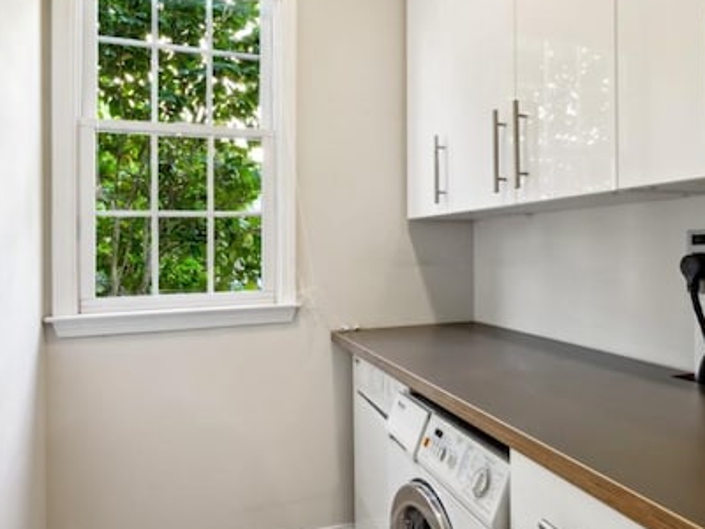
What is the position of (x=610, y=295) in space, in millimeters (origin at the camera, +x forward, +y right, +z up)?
(1739, 815, -97)

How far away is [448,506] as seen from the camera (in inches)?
51.0

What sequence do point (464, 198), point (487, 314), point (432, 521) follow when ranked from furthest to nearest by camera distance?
1. point (487, 314)
2. point (464, 198)
3. point (432, 521)

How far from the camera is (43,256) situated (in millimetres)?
1968

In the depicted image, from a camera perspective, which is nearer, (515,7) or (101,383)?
(515,7)

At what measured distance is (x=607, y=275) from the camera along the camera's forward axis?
175cm

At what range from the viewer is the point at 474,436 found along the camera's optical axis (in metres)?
1.29

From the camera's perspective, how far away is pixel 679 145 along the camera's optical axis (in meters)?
1.08

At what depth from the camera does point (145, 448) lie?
2090 millimetres

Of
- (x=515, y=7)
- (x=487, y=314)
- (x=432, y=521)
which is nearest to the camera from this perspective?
(x=432, y=521)

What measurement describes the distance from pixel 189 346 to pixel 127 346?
0.68 feet

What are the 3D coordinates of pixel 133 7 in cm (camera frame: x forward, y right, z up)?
(215, -80, 95)

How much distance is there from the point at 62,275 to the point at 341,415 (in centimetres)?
115

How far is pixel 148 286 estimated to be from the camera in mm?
2164

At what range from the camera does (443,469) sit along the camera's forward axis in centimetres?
132

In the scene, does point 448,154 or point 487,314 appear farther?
point 487,314

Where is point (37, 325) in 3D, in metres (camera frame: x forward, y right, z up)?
(1.90, -1.01, -0.20)

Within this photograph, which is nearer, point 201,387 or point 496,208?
point 496,208

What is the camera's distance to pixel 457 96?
1.96 meters

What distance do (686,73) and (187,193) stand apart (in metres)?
1.72

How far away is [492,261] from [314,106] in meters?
0.97

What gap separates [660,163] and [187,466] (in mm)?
1857

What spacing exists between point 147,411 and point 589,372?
4.99 ft
